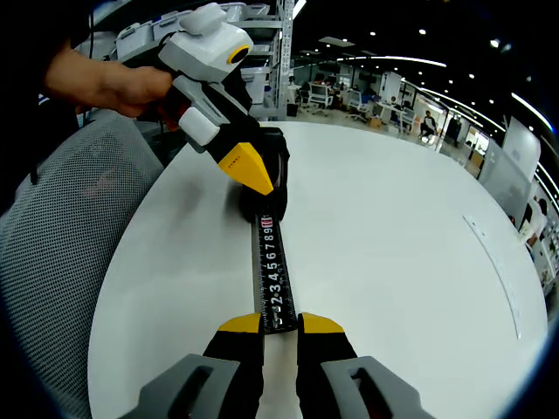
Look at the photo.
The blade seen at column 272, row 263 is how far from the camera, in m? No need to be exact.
approximately 0.15 metres
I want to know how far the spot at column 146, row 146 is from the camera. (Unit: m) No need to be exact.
approximately 0.26 metres
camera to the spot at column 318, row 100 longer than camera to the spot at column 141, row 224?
yes
